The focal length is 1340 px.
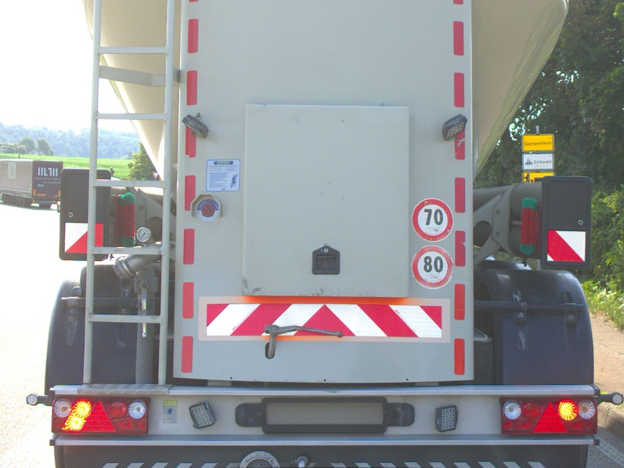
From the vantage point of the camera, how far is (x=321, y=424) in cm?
587

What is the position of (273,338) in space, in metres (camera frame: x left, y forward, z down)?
(0.17, 5.86, 0.46)

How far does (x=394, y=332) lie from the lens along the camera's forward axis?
19.3ft

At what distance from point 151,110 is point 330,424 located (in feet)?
6.65

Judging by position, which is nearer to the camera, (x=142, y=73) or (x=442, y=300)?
(x=442, y=300)

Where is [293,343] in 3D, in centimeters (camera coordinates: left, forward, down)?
(8, 587, 48)

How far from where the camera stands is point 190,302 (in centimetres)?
599

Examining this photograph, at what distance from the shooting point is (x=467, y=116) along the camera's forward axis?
19.9 ft

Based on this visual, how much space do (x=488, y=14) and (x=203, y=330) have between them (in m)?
1.96

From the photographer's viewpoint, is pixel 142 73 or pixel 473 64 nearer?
pixel 473 64

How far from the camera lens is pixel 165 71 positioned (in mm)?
6621

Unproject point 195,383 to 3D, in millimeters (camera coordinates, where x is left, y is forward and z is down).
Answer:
(507, 5854, 648)

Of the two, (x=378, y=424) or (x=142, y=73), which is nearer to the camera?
(x=378, y=424)

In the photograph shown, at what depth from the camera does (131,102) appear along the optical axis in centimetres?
675

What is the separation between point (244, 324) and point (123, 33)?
1650 mm

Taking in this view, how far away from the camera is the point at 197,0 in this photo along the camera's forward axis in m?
6.15

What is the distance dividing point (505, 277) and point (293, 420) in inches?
90.5

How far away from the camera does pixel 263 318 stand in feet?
19.2

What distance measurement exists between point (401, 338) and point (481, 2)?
1.59 meters

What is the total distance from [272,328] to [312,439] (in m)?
0.52

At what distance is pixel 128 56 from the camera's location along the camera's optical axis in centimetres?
663
